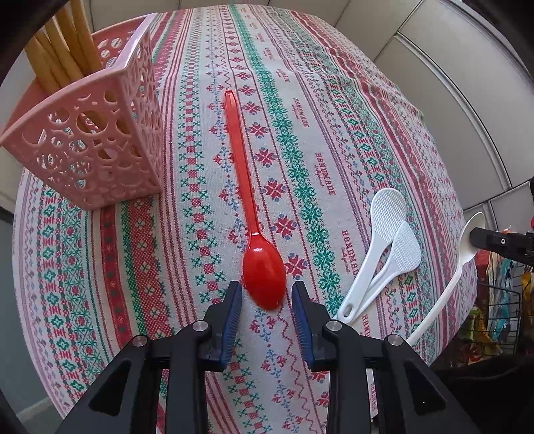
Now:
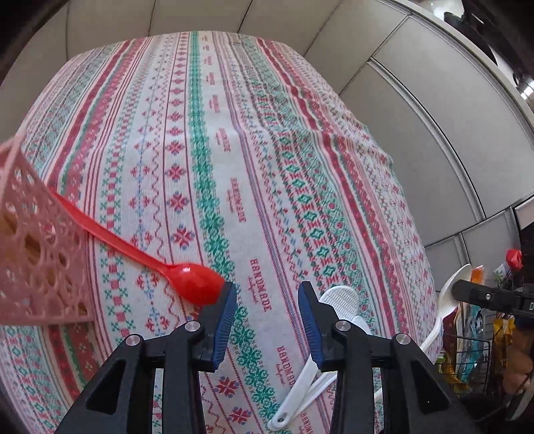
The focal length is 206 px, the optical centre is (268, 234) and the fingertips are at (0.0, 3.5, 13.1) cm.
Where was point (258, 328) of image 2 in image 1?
[325, 207]
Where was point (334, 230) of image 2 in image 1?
[379, 149]
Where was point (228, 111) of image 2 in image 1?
[281, 59]
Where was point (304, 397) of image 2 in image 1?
[366, 292]
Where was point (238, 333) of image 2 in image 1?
[308, 209]
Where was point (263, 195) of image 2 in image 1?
[320, 113]
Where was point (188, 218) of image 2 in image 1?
[261, 118]
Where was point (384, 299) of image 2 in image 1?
[426, 219]
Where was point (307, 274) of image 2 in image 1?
[362, 174]
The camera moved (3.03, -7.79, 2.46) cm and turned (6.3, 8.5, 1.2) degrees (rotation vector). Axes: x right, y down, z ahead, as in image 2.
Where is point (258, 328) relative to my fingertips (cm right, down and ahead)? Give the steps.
In image 1: (325, 207)
Lens distortion: small
Without the rotation = (325, 207) rotated by (-6.3, -8.5, -1.2) degrees = (292, 229)
Disparity in y = 229 − 328 = -99 px
Pixels from centre = 229 − 234 = -5 px
Depth = (focal length × move down − pixels from centre × move ahead) ÷ disparity = (206 × (-7.79) − (-5) × 2.46) ÷ (-99) = (-1604.74 − (-12.3)) ÷ (-99) = -1592.44 ÷ (-99) = 16.1 cm
Right of the camera ≈ -0.8 cm
Down from the camera ≈ 7.9 cm
Offset = (right, down, depth) − fingertips = (-0.8, 7.9, 16.1) − (0.0, 3.5, 13.1) = (-0.8, 4.4, 3.0) cm
If I closed now, would that point be between the fingertips? no
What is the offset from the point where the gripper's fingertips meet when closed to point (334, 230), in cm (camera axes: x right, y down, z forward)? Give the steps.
In image 1: (379, 149)
Lens distortion: too large to triangulate
Estimated depth ≈ 21.4 cm
Right of the camera ≈ 7.2 cm
Down from the camera ≈ -0.4 cm
Offset = (right, down, depth) − fingertips = (7.2, -0.4, 21.4) − (0.0, 3.5, 13.1) = (7.2, -3.9, 8.3) cm
If I closed now, would that point be between the fingertips? no
